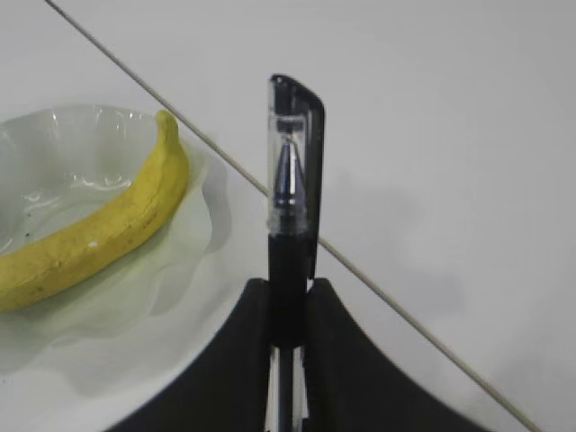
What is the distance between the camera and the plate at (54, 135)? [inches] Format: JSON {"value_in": 15}
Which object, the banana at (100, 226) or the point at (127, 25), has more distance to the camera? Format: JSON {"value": "point at (127, 25)"}
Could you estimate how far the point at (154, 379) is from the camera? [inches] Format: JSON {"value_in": 12}
